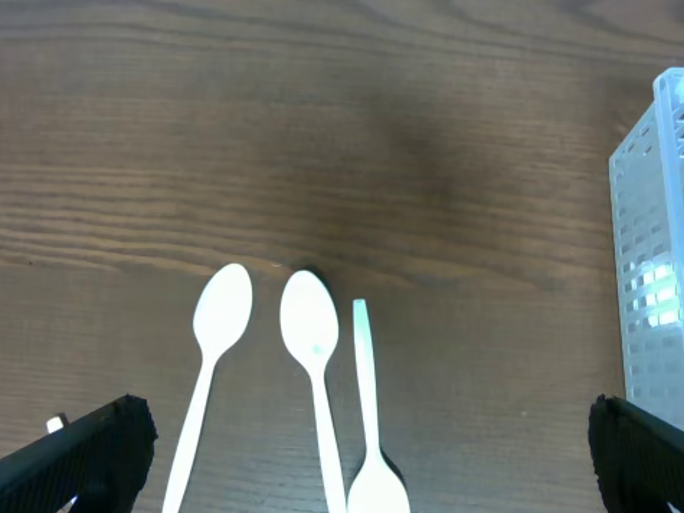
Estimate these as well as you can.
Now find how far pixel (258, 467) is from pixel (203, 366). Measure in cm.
About 7.5 centimeters apart.
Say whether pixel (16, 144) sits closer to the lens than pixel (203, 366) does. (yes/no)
no
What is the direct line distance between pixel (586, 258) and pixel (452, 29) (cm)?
roughly 21.6 centimeters
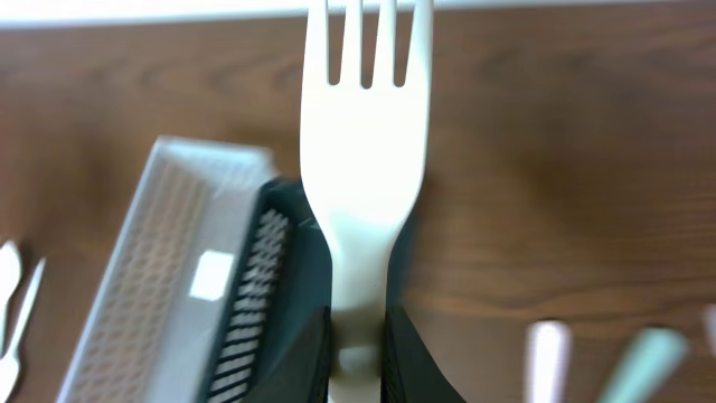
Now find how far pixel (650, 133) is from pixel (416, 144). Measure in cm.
About 36.0 centimeters apart.
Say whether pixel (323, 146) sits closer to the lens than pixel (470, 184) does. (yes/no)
yes
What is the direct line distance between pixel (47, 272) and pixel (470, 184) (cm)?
roughly 50.5 centimeters
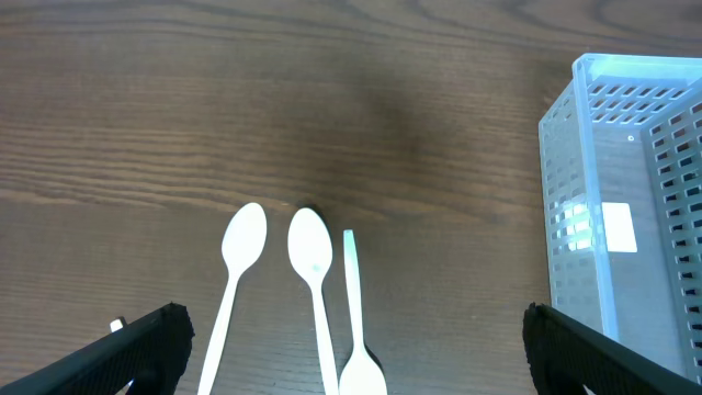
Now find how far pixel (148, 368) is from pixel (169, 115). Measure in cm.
About 33.7 centimeters apart.
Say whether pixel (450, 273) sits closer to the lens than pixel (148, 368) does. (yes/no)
no
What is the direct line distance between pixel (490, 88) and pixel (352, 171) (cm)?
roughly 16.9 centimeters
